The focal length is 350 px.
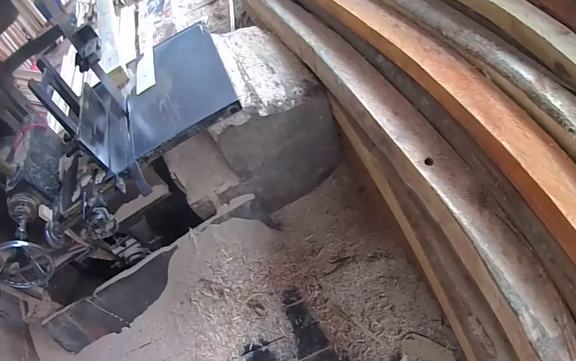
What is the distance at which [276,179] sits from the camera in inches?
58.36

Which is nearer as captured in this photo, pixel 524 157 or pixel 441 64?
pixel 524 157

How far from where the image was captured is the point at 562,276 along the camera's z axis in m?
0.568

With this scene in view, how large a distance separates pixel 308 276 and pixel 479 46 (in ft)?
3.890

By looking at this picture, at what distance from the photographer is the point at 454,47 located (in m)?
0.793

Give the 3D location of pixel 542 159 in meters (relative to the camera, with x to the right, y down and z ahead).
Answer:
(0.516, -0.054, 0.586)

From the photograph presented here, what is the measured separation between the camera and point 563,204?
532mm

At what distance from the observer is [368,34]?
3.265 ft

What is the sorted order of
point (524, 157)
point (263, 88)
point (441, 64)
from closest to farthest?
point (524, 157), point (441, 64), point (263, 88)

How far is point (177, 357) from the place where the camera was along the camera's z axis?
1495 millimetres

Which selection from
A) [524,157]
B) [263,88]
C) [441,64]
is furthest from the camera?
[263,88]

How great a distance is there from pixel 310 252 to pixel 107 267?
1210 mm

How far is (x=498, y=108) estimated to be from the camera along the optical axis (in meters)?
0.677

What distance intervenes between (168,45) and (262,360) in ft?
4.651

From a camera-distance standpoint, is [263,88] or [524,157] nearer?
[524,157]

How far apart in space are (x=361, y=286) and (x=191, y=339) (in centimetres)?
84.7

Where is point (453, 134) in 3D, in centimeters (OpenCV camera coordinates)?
(41.7, -12.5, 82.3)

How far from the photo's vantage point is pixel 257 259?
1537 millimetres

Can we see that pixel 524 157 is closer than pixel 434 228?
Yes

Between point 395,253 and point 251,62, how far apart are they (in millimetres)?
996

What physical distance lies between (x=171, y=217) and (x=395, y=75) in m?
1.156

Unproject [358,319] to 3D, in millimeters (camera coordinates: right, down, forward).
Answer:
(288, 590, 1394)

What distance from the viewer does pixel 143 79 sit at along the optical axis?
1.298 m
